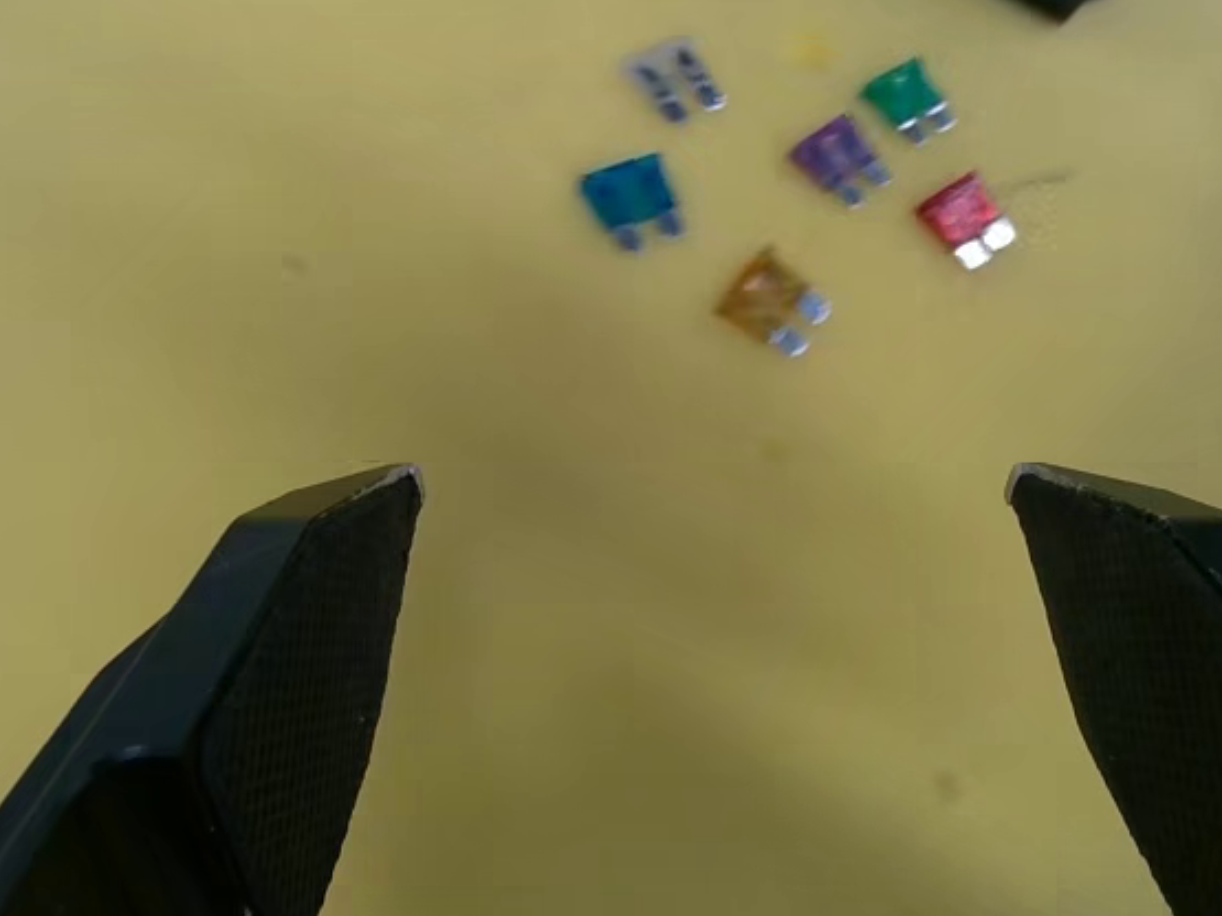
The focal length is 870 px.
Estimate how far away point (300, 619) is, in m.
0.069
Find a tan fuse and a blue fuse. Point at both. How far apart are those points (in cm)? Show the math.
Tan fuse: at (769, 300), depth: about 18.4 cm
Blue fuse: at (626, 194), depth: about 18.5 cm
Offset in the image plane: about 3.8 cm
Depth offset = 18.5 - 18.4 = 0.1 cm
Distance = sqrt(offset in the image plane^2 + depth offset^2) = sqrt(3.8^2 + 0.1^2) = 3.8 cm
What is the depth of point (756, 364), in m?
0.178
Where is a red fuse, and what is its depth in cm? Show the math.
Location: (965, 216)
Edges: (943, 190), (991, 256)
Size in pixels = sqrt((991 - 943)^2 + (256 - 190)^2) = 82 px
True size: about 1.9 cm
Depth = focal length * true size / size in pixels = 870 * 1.9 / 82 = 20.2 cm
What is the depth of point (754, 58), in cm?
21.1
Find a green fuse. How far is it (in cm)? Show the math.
Location: (906, 97)
Edges: (888, 73), (927, 136)
Size in pixels = sqrt((927 - 888)^2 + (136 - 73)^2) = 74 px
True size: about 1.8 cm
Depth = focal length * true size / size in pixels = 870 * 1.8 / 74 = 21.2 cm
